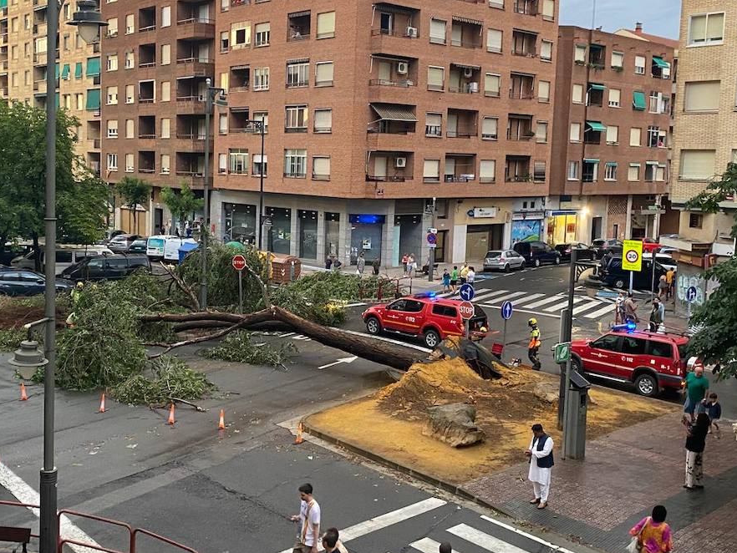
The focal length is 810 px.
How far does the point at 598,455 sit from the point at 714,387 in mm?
9297

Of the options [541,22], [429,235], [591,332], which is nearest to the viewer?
[591,332]

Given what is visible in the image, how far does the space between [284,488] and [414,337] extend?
15.6 metres

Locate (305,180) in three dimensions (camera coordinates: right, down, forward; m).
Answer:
(-3.88, -5.86, 49.34)

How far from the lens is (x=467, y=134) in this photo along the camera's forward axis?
2083 inches

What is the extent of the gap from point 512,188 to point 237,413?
41.0 m

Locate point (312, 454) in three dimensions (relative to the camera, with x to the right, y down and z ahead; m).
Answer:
(-1.16, 3.64, 16.79)

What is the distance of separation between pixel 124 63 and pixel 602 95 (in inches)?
1516

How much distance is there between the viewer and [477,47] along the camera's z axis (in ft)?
171

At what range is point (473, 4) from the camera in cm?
5160

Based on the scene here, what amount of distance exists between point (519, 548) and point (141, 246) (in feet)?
134

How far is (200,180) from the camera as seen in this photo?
58.1m

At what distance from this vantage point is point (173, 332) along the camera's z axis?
25.6m

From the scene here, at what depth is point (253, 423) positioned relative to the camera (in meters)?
18.6

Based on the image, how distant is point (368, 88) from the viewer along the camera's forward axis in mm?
46423

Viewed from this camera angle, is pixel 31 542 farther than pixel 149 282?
No

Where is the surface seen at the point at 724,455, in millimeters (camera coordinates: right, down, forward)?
(7412, 3740, 18015)

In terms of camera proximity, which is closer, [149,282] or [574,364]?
[574,364]

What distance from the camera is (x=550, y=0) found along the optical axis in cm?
5779

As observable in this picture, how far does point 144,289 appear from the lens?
27.8 metres

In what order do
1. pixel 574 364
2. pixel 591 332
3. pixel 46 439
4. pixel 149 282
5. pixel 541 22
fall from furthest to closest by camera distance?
pixel 541 22 → pixel 591 332 → pixel 149 282 → pixel 574 364 → pixel 46 439

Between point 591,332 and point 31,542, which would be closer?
point 31,542

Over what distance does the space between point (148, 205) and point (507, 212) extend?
93.6 ft
